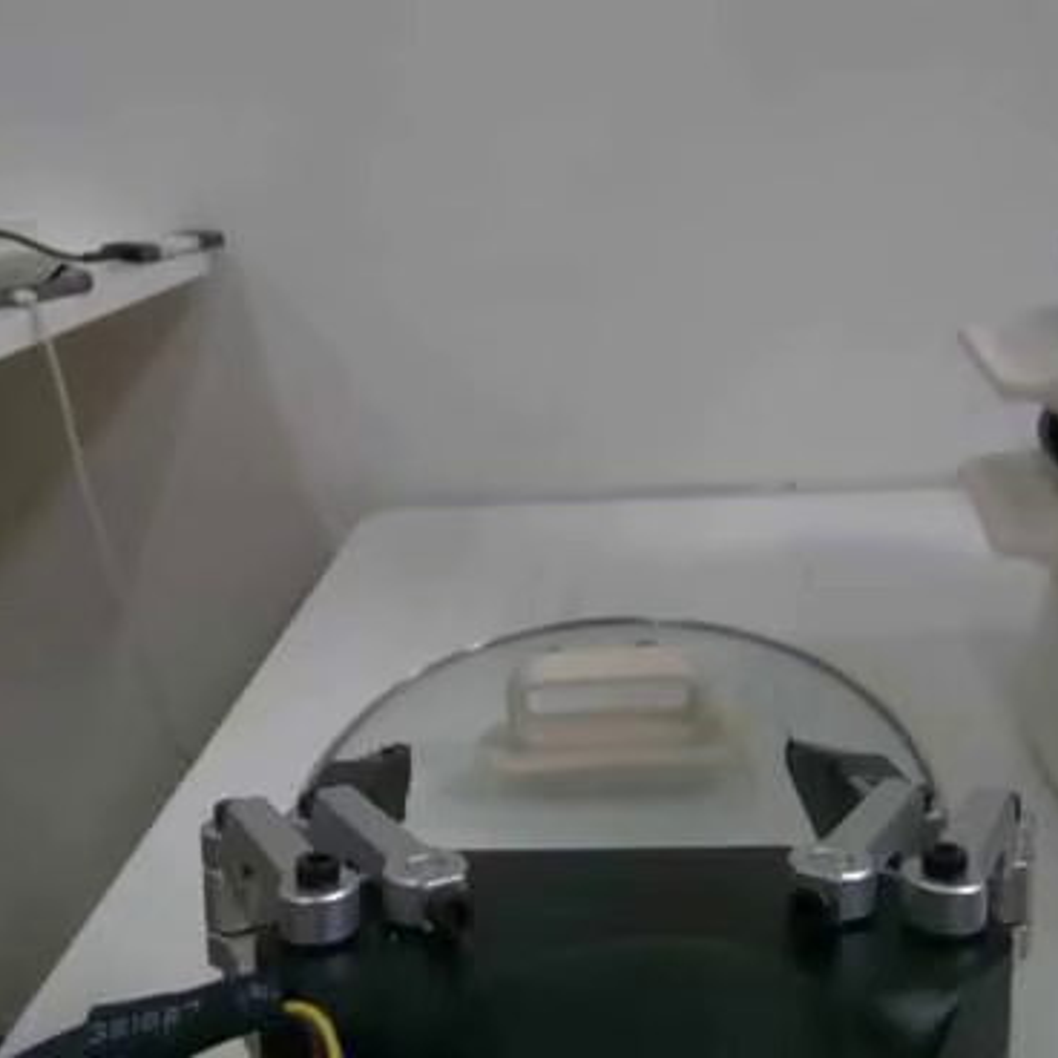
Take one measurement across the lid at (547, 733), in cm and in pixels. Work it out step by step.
Physical size ≈ 27.3 cm
Endpoints: (349, 733), (904, 733)
Size in pixels = 904 - 349 = 555 px
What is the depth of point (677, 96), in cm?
61.8
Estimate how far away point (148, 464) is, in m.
0.78
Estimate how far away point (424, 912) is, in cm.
16.3
